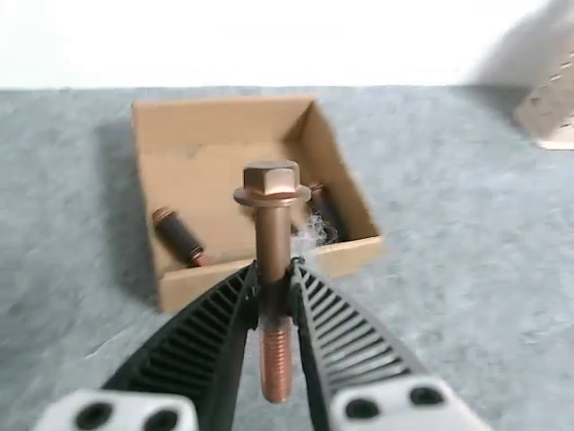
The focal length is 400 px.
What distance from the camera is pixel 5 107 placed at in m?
0.35

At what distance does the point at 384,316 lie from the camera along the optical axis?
1.012 ft

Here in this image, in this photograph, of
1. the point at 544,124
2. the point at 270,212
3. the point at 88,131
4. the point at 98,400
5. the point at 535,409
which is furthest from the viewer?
the point at 544,124

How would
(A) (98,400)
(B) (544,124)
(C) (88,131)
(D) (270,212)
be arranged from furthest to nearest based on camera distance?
(B) (544,124), (C) (88,131), (D) (270,212), (A) (98,400)

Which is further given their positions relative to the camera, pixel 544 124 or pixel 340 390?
pixel 544 124

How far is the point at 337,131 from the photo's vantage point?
0.42 meters

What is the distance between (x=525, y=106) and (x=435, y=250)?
0.27 metres

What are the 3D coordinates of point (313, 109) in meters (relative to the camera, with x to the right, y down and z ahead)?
(0.024, -0.096, 0.368)

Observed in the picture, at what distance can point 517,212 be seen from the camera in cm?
41.0

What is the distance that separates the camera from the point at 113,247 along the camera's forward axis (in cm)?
29.3

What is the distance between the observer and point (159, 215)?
0.30 meters

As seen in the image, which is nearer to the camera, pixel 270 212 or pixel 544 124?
pixel 270 212

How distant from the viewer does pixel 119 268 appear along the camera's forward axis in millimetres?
285

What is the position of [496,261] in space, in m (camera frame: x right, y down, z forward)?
(0.188, 0.042, 0.365)

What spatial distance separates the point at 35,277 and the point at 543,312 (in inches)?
15.45

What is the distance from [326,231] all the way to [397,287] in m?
0.07

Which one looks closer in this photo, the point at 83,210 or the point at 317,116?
the point at 83,210

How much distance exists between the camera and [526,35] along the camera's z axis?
19.37 inches

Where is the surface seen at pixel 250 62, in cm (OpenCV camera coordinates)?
(-3.7, -15.6, 41.6)

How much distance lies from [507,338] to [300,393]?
0.18m

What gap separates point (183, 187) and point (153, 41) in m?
0.14

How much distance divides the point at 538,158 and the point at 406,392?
1.614 feet

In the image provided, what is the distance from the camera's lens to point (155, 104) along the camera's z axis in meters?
0.32
